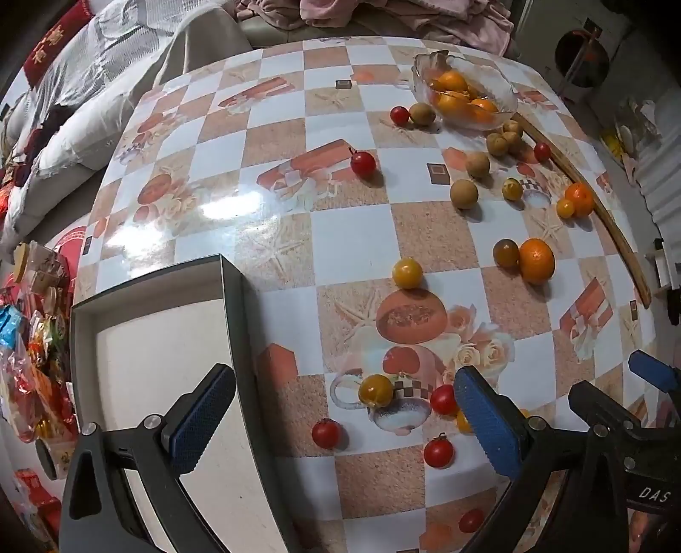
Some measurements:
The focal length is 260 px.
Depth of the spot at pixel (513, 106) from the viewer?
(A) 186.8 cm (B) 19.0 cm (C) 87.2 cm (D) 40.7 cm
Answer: B
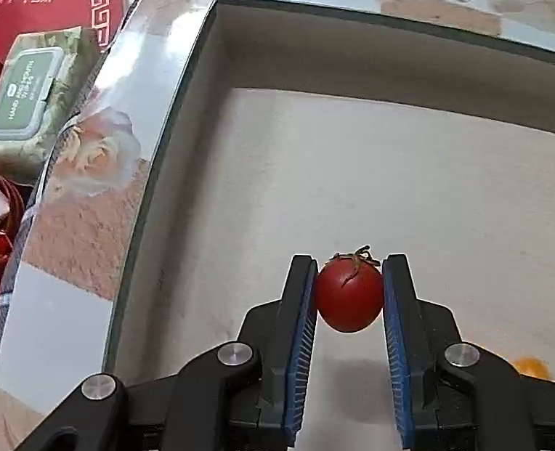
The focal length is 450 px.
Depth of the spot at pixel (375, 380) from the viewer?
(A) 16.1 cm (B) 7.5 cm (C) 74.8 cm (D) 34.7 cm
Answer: A
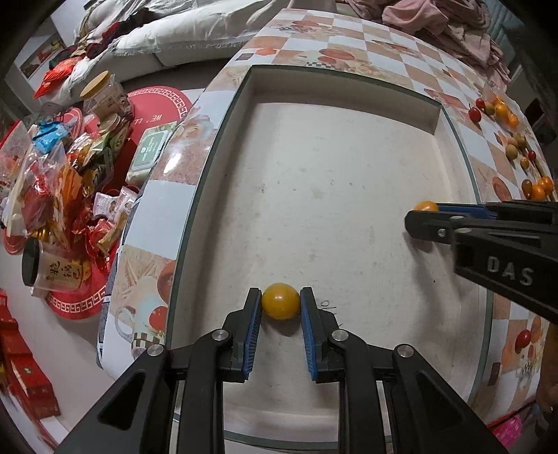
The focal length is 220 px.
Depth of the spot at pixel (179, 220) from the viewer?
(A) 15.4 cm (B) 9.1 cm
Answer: A
